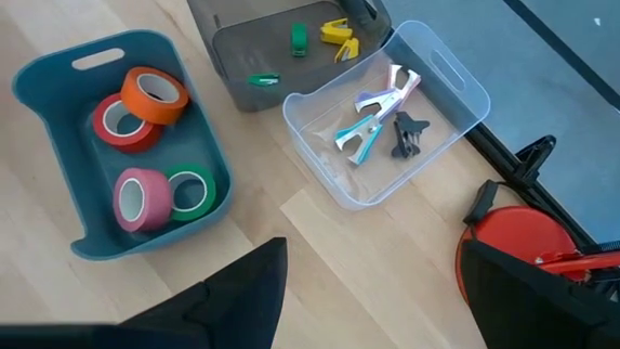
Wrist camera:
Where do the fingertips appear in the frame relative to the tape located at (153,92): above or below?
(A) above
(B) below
(B)
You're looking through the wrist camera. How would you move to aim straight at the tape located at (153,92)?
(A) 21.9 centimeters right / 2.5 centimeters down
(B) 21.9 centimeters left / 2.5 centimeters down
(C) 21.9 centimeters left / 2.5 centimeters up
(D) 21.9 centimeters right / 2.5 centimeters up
(C)
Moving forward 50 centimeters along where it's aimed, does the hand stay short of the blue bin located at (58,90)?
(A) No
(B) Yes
(A)
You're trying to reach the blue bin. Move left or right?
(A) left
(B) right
(A)
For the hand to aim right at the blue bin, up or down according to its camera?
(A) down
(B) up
(B)
